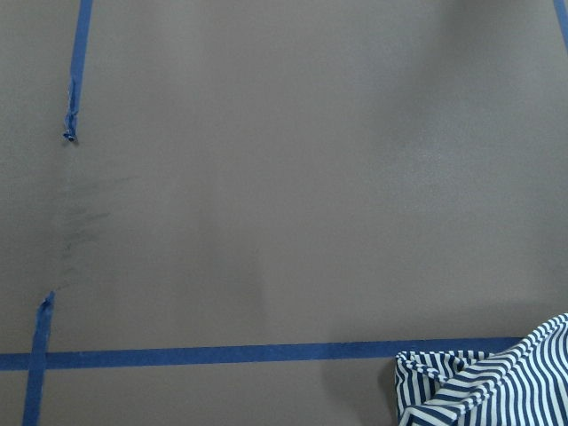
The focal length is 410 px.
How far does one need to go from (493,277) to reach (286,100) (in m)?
0.196

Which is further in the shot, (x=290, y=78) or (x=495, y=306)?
(x=290, y=78)

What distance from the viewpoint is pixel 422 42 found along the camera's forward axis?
337 millimetres

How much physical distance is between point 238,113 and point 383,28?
14.2 cm

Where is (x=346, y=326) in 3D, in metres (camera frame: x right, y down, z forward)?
(0.040, 0.072, 0.268)

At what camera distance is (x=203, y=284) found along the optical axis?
273mm

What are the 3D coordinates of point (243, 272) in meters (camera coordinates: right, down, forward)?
(-0.027, 0.038, 0.276)

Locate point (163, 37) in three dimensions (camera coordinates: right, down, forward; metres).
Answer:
(-0.096, -0.142, 0.329)

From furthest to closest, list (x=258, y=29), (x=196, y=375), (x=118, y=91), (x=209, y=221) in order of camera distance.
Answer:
(x=258, y=29) → (x=118, y=91) → (x=209, y=221) → (x=196, y=375)

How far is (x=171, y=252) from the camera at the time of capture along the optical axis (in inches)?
10.96

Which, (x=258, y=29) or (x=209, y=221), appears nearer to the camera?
(x=209, y=221)

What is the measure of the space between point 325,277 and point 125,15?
0.863 feet

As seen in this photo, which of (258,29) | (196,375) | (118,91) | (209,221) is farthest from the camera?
(258,29)

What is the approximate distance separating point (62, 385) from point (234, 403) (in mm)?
106

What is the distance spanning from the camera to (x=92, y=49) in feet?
1.062

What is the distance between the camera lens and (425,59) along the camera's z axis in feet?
1.090

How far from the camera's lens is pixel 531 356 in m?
0.253

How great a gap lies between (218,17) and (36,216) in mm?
208

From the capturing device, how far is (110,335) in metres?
0.261

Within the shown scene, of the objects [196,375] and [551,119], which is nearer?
[196,375]

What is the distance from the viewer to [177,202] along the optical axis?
289 mm

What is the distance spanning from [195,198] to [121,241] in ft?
0.189

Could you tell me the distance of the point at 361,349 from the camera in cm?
26.4
